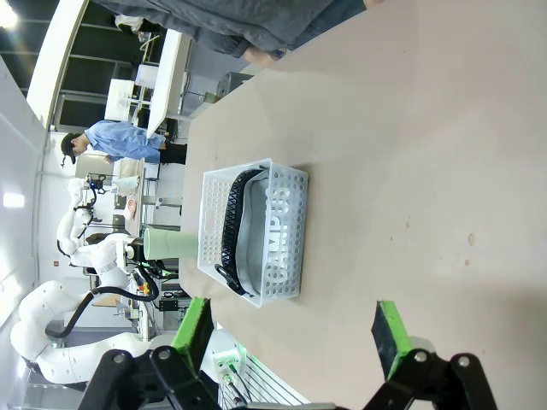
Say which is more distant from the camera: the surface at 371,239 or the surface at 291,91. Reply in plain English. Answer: The more distant is the surface at 291,91.
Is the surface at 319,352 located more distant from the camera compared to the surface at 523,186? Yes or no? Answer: Yes
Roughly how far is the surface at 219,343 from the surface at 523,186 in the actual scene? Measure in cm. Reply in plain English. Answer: Roughly 92.9 centimeters.
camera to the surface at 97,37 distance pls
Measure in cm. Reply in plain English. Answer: 407.7 centimeters or so.
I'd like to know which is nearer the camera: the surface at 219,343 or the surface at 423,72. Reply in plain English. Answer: The surface at 423,72 is nearer the lens.
